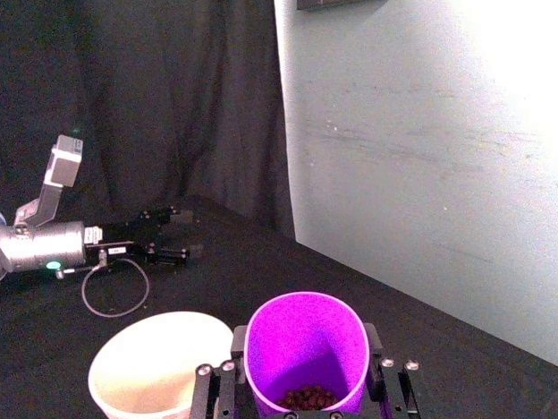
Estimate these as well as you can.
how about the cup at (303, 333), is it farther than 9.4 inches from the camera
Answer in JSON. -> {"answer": false}
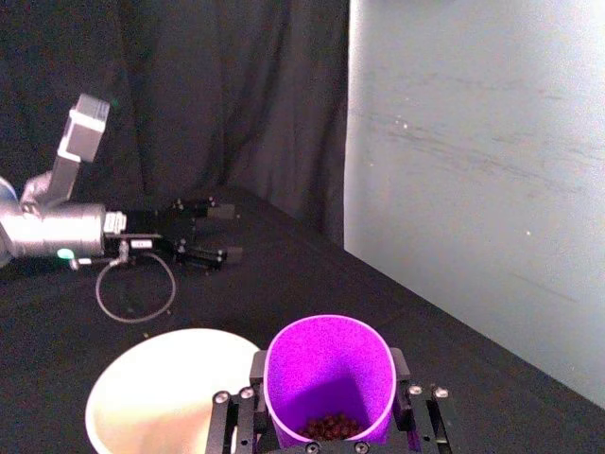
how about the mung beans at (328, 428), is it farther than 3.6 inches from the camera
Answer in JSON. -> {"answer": true}
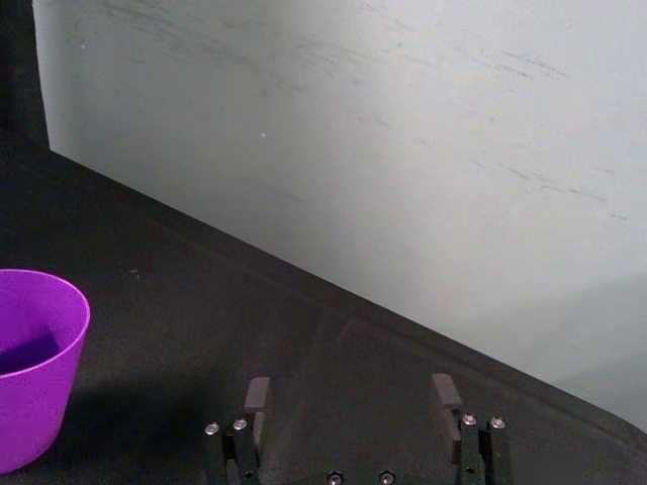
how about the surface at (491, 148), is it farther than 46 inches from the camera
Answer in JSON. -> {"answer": false}
